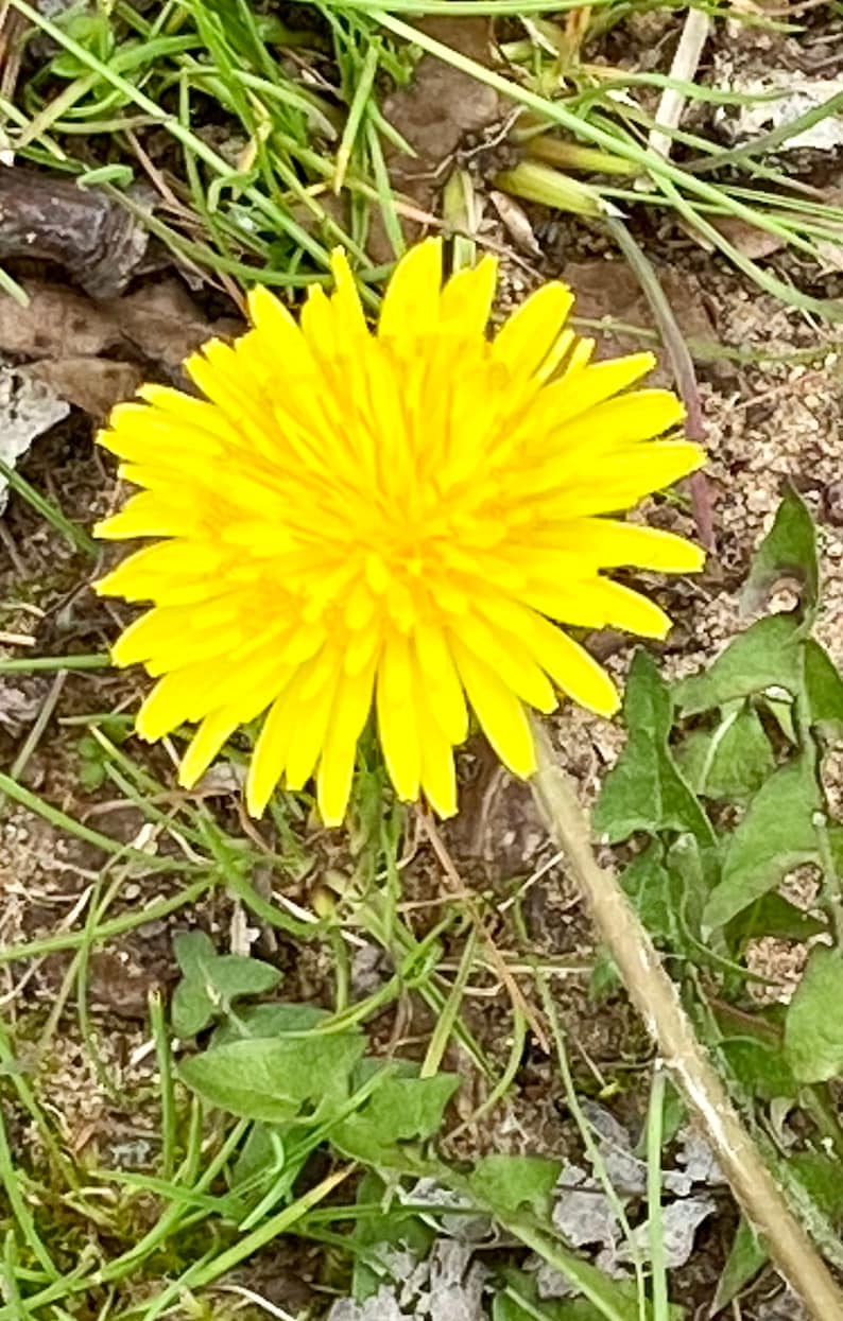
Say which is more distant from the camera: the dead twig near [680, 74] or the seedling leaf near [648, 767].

The dead twig

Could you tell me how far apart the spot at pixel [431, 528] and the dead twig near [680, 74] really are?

Approx. 6.3 centimeters

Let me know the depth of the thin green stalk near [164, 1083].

Approx. 22.6 centimeters

